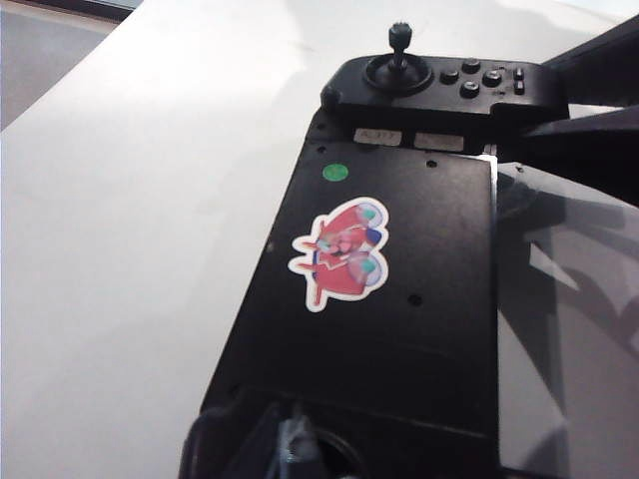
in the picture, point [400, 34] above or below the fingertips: above
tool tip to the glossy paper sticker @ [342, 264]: 6.8 cm
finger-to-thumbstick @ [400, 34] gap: 15.7 cm
